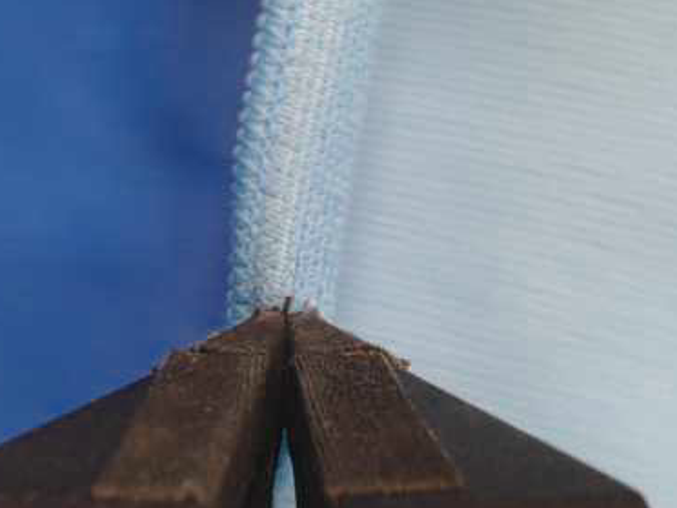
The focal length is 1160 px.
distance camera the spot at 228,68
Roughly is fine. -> Approximately 180 millimetres
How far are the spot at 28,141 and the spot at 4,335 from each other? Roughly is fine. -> Approximately 31 millimetres
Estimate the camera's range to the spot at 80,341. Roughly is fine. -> Approximately 177 millimetres
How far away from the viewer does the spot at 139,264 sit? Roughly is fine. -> Approximately 177 millimetres
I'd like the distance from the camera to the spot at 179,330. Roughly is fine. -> Approximately 176 millimetres
